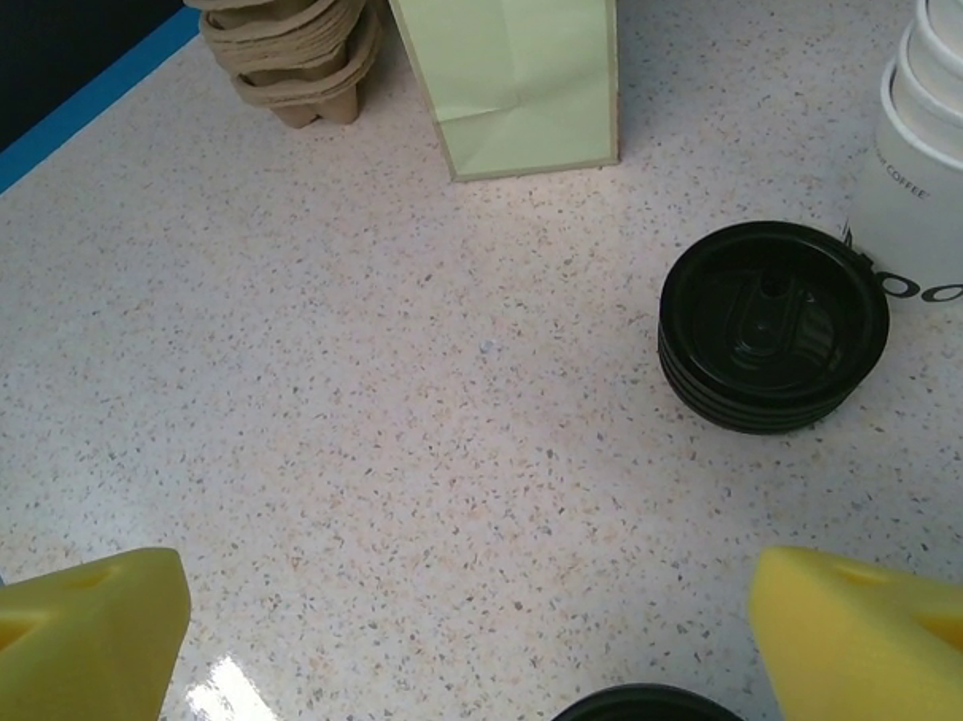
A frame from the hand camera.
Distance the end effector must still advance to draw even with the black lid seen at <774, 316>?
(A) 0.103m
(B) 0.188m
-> (B)
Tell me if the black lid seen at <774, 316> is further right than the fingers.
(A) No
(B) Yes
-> (B)
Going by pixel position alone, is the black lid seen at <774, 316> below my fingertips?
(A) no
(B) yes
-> (A)
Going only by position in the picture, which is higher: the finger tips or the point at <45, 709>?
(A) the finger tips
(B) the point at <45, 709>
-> (A)
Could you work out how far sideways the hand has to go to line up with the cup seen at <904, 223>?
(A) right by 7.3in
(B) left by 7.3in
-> (A)
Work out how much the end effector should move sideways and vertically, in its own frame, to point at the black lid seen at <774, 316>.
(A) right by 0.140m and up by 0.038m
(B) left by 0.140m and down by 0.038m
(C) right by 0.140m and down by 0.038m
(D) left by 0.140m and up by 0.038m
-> (C)
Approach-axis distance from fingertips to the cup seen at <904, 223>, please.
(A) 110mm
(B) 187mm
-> (B)
